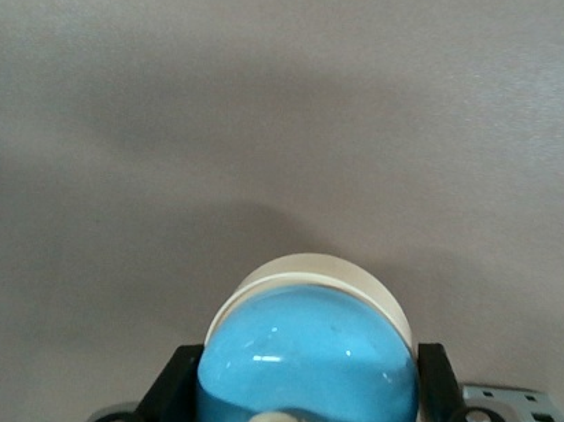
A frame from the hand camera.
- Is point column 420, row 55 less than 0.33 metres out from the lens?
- Yes.
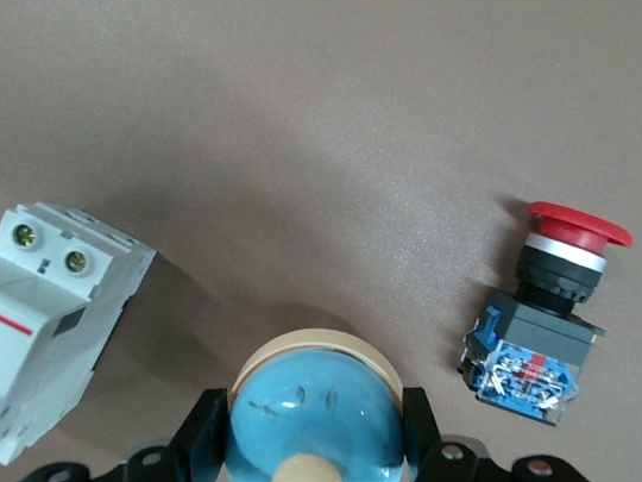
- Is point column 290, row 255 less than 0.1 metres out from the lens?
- No.
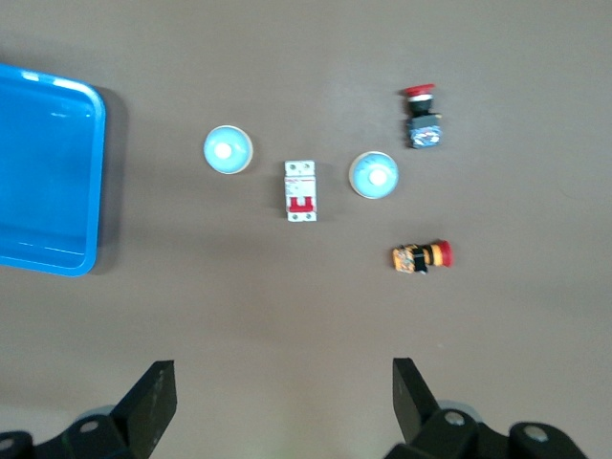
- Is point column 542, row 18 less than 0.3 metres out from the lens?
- No.
